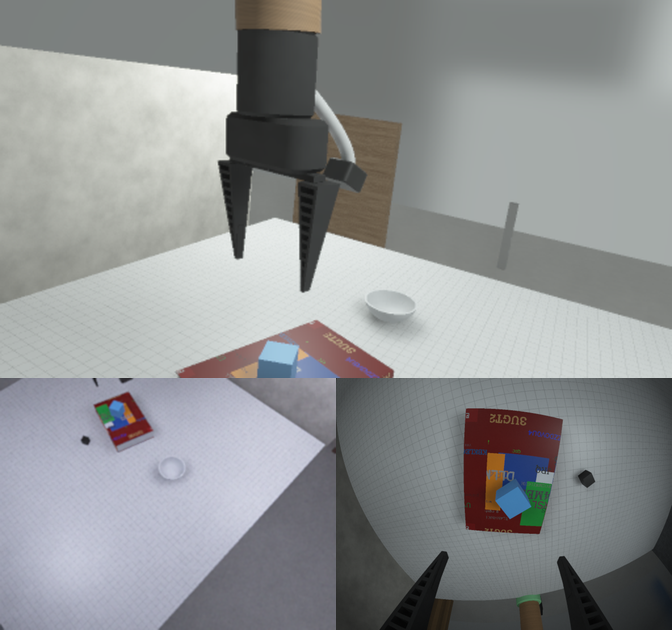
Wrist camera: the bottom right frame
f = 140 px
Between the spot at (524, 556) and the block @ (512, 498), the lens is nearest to the block @ (512, 498).
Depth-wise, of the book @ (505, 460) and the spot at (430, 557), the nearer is the book @ (505, 460).
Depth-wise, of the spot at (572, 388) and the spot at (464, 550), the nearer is the spot at (572, 388).
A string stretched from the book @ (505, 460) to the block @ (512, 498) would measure 53 millimeters.
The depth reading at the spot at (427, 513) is 256 millimeters.
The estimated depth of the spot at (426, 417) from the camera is 174 millimeters.
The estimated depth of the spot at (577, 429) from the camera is 187 millimeters.
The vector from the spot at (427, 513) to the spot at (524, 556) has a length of 233 millimeters.
